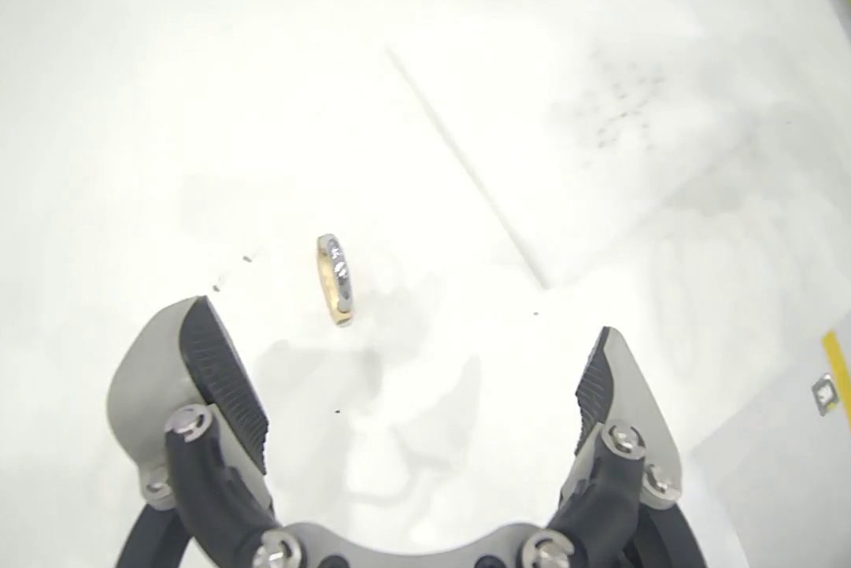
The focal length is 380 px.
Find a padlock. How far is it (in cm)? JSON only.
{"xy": [335, 280], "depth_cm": 20.0}
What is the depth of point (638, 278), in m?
0.288
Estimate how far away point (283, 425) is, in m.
0.215
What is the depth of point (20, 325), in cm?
18.3
